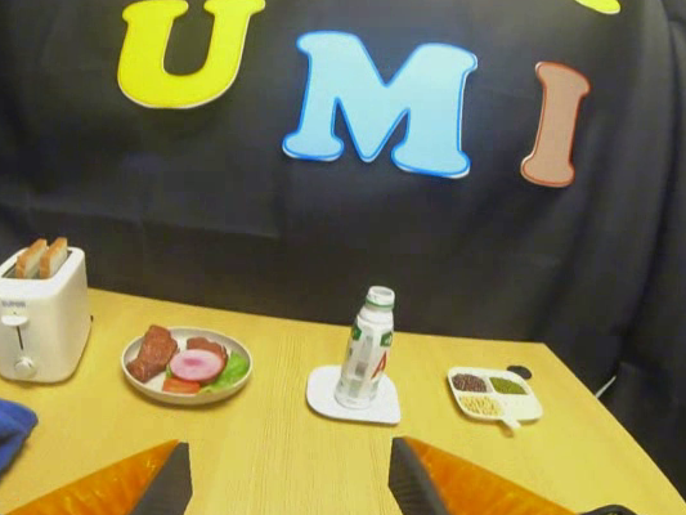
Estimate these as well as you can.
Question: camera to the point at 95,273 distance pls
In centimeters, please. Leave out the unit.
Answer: 76

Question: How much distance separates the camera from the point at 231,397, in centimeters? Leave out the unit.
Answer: 53

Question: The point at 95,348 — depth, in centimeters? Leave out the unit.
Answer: 55

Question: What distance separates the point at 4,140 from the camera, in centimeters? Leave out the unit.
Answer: 64

